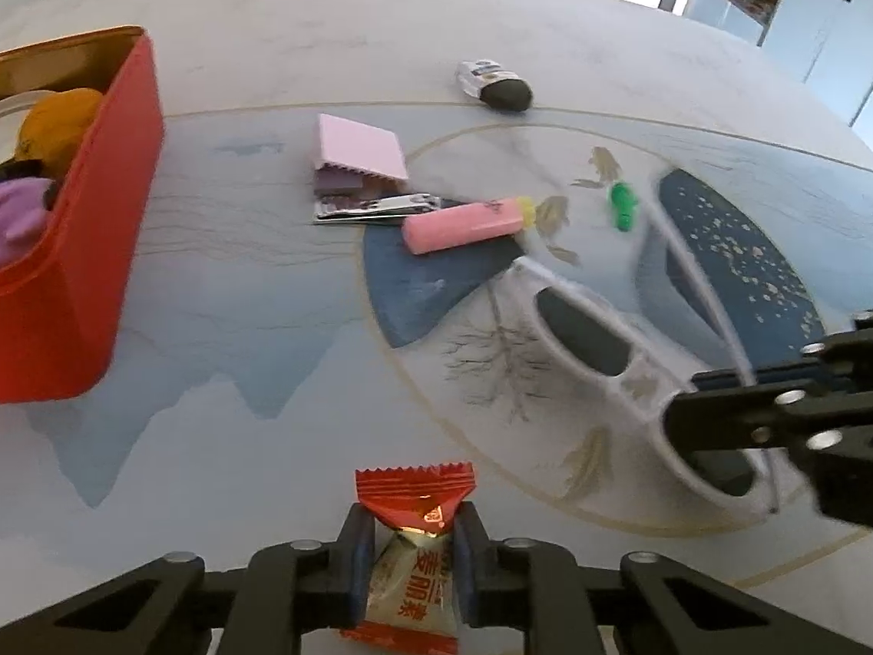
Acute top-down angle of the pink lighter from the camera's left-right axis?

24°

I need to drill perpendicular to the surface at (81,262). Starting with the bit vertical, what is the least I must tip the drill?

90°

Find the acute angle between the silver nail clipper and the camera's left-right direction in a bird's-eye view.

6°

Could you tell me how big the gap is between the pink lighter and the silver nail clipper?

0.4 in

